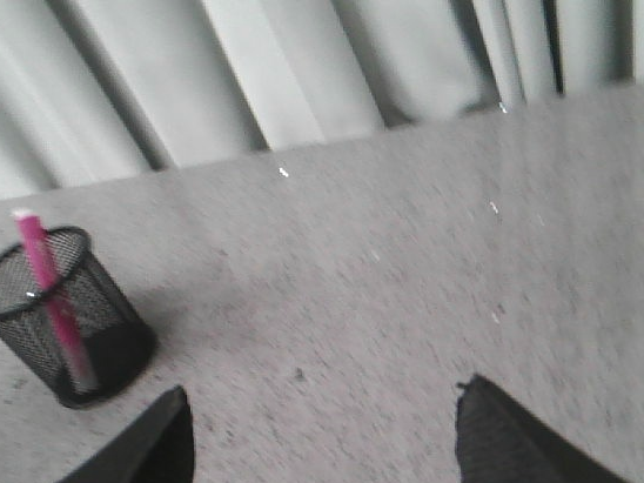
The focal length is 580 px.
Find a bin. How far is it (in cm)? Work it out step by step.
Position in the image: (91, 323)
Edges: (3, 252), (137, 375)
Size in the image = √((137 - 3)² + (375 - 252)²) = 182 px
True size ≈ 12.7 cm
Depth = focal length × true size / size in the image = 580 × 12.7 / 182 = 40.5 cm
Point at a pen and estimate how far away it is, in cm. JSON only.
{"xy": [37, 254], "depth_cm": 38.7}
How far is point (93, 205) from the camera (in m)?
0.655
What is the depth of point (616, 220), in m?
0.397
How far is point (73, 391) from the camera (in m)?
0.411
